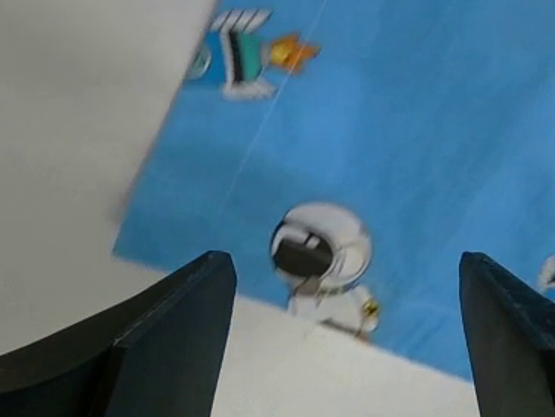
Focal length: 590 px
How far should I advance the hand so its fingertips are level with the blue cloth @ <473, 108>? About 6.9 cm
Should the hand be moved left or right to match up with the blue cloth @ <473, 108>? Right
